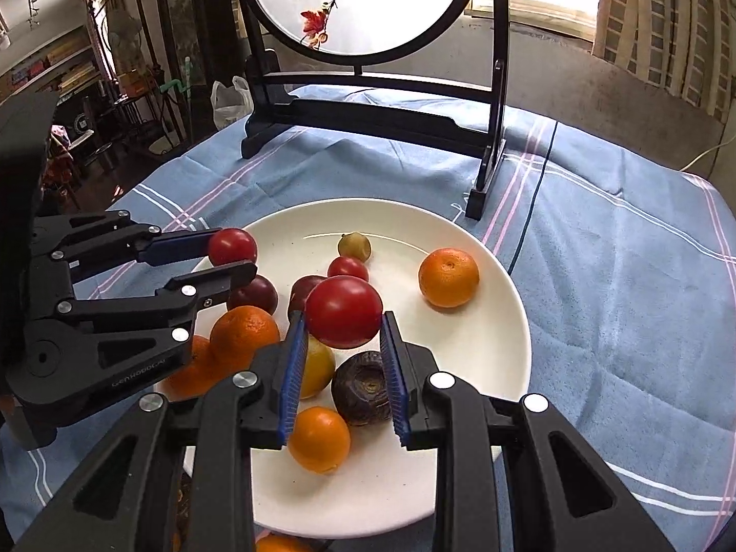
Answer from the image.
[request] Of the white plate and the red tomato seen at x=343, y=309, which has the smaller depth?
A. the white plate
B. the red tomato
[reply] B
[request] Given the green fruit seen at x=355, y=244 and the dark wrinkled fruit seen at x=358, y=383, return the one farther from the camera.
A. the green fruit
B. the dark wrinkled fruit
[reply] A
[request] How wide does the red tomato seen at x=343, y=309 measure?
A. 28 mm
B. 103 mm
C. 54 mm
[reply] A
